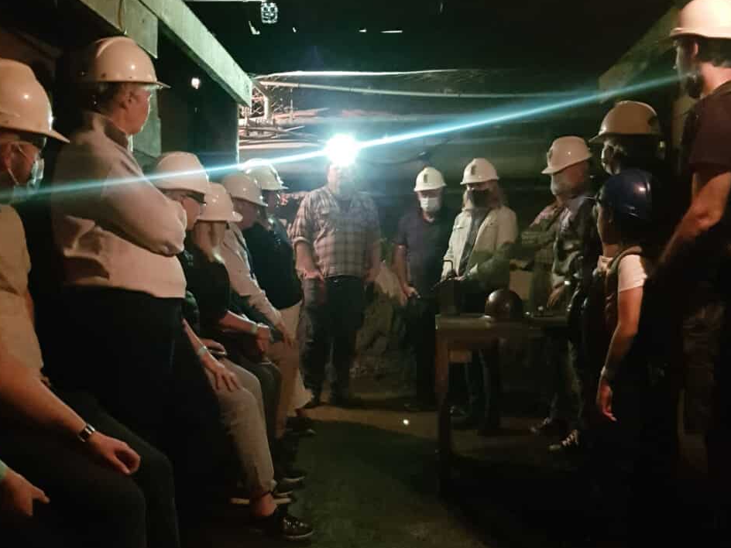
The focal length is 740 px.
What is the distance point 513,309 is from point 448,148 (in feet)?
14.2

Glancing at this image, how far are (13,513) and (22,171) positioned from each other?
1.24 metres

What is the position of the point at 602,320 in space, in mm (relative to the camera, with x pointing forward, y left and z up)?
(3370, -1089, -211)

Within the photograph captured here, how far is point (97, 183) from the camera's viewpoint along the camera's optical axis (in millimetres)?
2827

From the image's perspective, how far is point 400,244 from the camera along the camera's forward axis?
24.6ft

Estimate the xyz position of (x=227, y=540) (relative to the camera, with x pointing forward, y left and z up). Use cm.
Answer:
(371, 70, -134)

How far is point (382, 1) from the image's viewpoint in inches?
229

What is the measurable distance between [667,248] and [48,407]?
2296 mm

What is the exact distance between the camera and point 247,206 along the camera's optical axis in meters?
5.45

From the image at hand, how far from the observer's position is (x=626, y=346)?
3076mm

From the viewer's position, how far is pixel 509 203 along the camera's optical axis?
8920mm

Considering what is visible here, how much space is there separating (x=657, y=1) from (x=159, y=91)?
3.82 m

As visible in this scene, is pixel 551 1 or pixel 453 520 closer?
pixel 453 520

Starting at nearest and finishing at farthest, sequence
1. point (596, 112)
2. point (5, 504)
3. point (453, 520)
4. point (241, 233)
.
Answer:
point (5, 504), point (453, 520), point (241, 233), point (596, 112)

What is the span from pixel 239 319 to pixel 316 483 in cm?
117

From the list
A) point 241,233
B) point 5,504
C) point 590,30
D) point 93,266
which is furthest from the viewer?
point 590,30

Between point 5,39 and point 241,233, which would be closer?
point 5,39

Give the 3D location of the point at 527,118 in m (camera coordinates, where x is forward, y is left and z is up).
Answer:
(8.41, -1.85, 1.78)

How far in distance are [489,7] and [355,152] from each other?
2870 mm

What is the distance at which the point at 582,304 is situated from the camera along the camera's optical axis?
379 centimetres

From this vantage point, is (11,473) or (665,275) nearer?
(11,473)

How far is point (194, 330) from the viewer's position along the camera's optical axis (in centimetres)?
376

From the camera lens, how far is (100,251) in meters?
2.82
